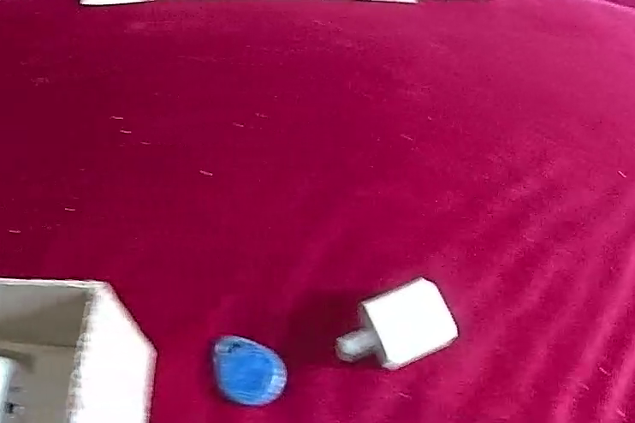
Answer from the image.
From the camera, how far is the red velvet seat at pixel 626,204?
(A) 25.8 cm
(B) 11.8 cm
(A)
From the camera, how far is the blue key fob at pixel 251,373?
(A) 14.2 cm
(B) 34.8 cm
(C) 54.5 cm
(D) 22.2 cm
(D)
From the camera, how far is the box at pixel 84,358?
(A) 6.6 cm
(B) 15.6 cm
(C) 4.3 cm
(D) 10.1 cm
(B)
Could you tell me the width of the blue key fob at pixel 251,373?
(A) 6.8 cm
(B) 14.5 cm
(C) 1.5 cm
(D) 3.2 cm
(D)
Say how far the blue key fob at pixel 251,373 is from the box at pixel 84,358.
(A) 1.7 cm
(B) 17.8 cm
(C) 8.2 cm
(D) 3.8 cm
(C)
